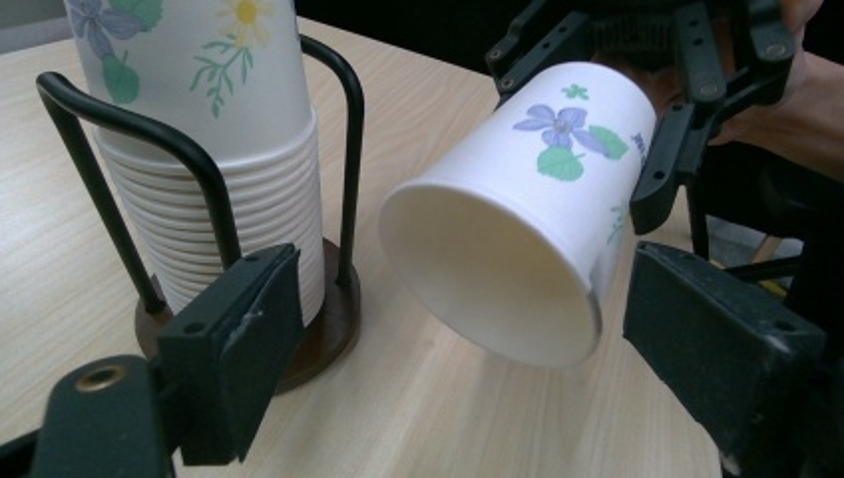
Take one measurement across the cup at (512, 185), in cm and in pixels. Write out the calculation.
Real span ≈ 9.0 cm
Opposite edges: (472, 341), (542, 73)
Span in pixels = √((542 - 472)² + (341 - 73)²) = 277 px
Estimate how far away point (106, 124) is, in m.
0.111
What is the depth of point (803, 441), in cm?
6.1
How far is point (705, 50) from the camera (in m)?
0.148
